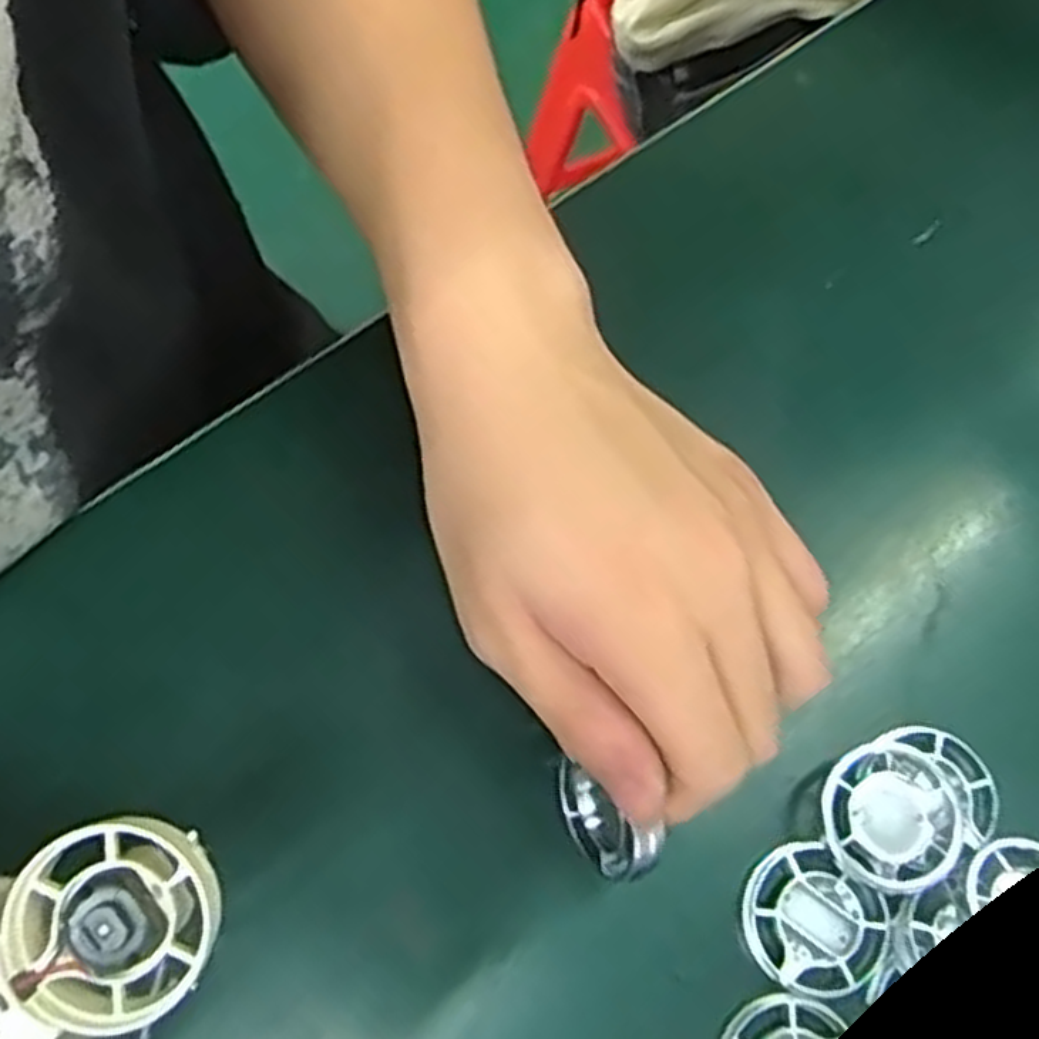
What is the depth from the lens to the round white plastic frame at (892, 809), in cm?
29.2
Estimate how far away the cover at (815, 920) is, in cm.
28.6
